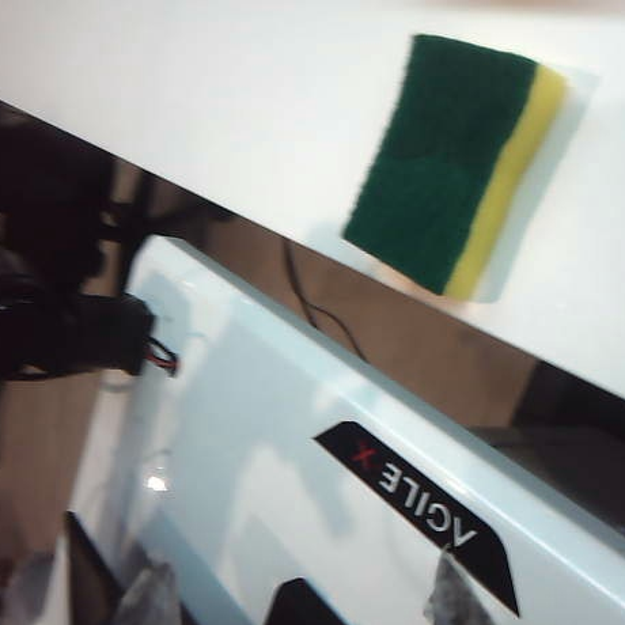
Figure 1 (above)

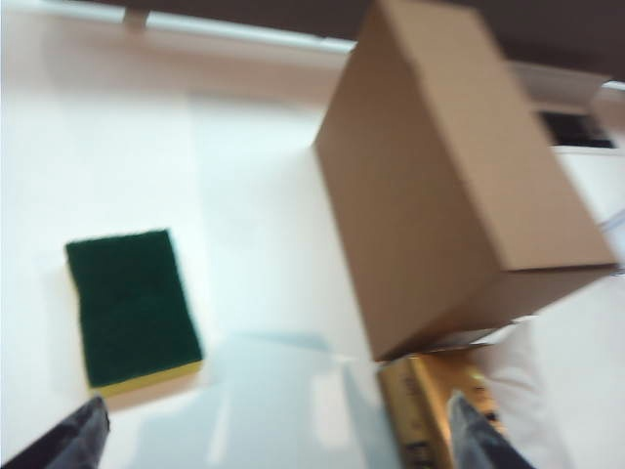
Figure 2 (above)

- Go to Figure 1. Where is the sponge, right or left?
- right
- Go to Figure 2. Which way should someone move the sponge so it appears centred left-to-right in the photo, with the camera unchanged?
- right
